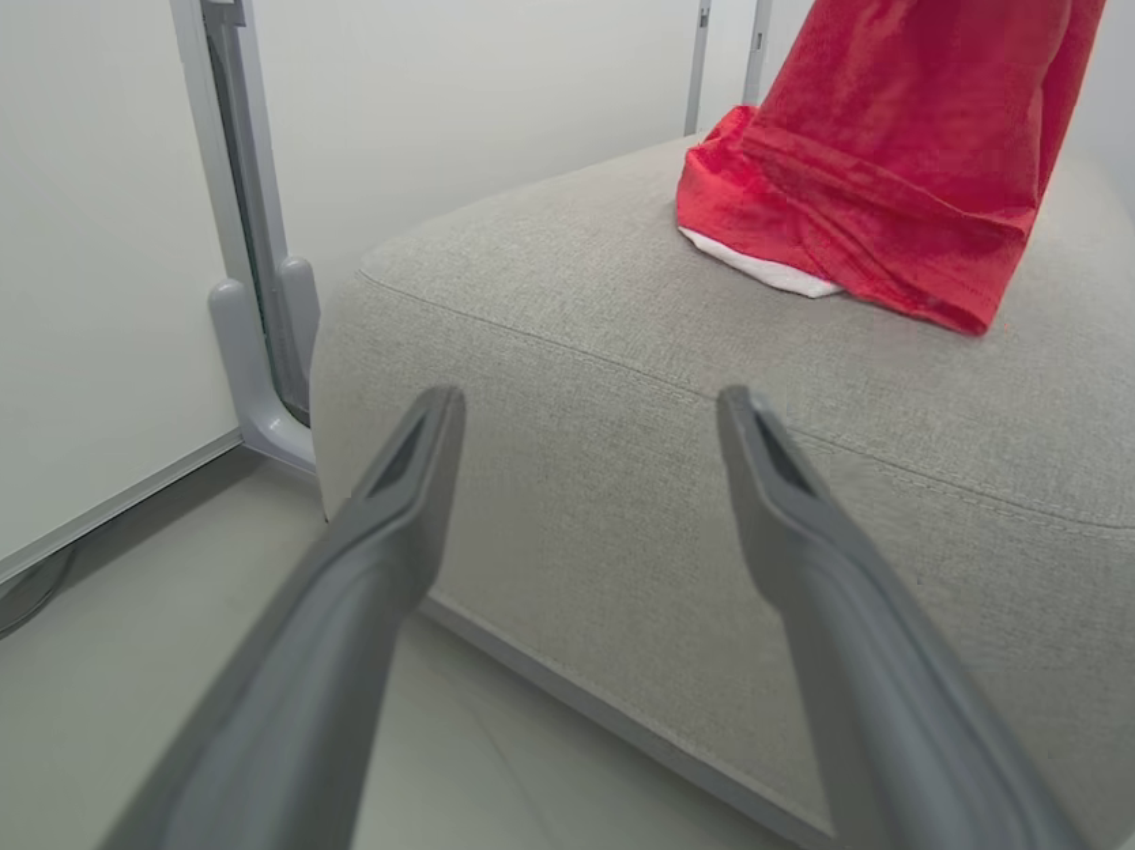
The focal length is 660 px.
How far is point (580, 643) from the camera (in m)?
0.402
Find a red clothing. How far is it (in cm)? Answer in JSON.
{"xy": [868, 182], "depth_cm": 36.3}
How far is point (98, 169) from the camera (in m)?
0.519
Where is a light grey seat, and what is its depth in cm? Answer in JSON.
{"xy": [1009, 454], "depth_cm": 28.5}
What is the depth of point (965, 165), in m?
0.345
